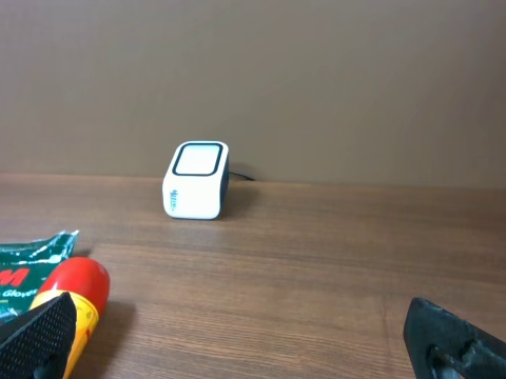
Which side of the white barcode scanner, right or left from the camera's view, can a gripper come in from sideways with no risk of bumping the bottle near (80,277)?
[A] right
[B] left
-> [A] right
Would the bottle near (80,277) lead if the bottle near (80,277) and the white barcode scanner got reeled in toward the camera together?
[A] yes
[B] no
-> [A] yes
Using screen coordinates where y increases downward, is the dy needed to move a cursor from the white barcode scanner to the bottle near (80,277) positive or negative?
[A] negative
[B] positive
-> [B] positive
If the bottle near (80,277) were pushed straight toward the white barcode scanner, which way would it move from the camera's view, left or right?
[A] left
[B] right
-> [B] right
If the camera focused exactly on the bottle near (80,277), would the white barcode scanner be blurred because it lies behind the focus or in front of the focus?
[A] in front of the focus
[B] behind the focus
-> [B] behind the focus
